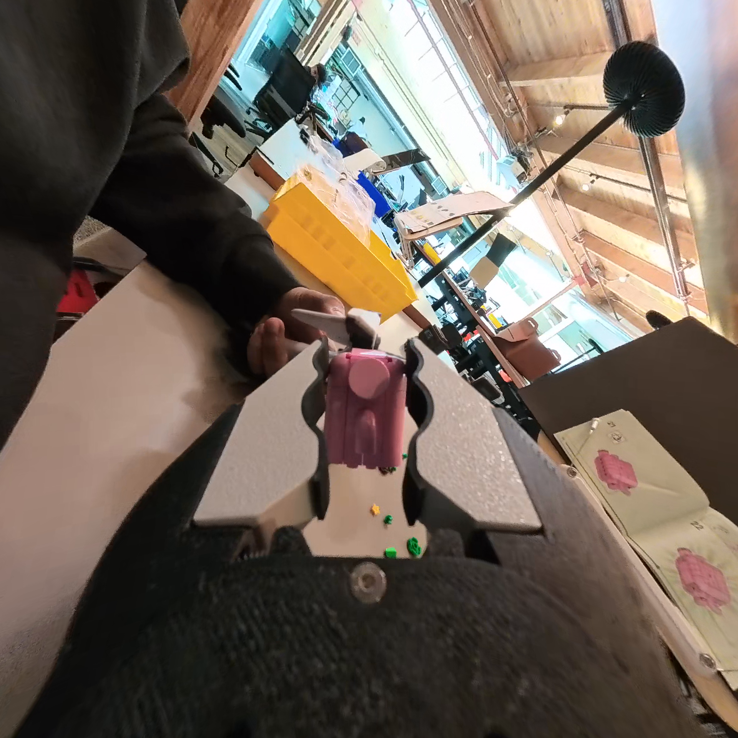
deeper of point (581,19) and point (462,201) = point (581,19)
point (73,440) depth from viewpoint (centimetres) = 15.7
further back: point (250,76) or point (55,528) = point (250,76)
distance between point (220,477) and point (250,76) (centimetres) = 579.5
